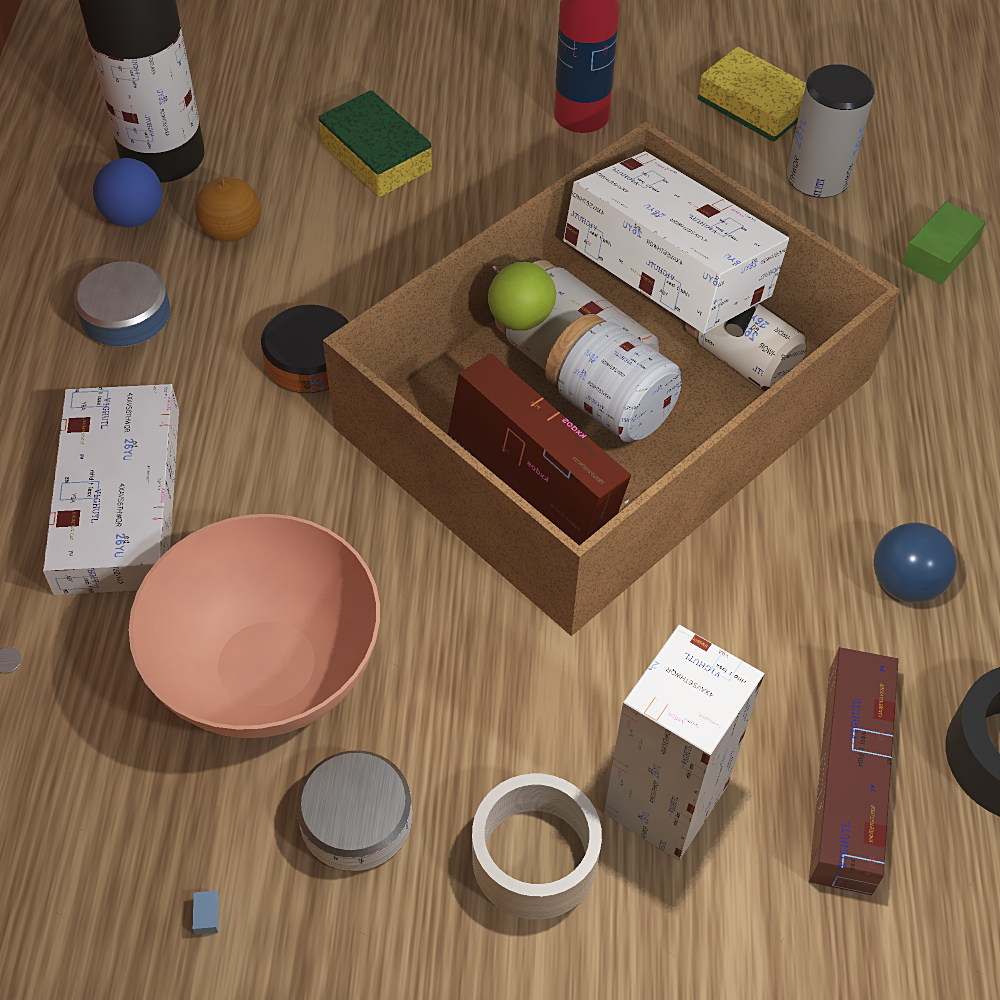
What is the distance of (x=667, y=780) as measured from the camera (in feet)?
3.343

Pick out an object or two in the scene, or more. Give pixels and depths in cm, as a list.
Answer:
- box (535, 449): 119.9 cm
- bowl (255, 625): 121.2 cm

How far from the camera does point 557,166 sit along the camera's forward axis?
60.63 inches

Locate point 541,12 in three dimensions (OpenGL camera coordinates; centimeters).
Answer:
(4.7, 55.7, -168.8)

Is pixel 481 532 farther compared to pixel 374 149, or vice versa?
pixel 374 149

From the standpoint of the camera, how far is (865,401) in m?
1.362

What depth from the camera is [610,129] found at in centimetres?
157.4

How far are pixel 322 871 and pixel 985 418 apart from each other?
2.369 ft

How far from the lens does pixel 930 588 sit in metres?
1.194

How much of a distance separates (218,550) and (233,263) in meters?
0.377

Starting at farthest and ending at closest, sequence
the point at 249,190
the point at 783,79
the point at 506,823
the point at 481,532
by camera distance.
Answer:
the point at 783,79 → the point at 249,190 → the point at 481,532 → the point at 506,823

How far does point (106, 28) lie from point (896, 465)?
2.712ft

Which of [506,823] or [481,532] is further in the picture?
[481,532]

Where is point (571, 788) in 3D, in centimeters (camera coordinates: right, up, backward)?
(5.3, -21.2, -108.5)

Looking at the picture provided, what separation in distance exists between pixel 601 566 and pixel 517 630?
0.331ft

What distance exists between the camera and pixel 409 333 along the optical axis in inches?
51.84

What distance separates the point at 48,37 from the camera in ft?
5.417

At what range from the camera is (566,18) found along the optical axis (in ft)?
4.811
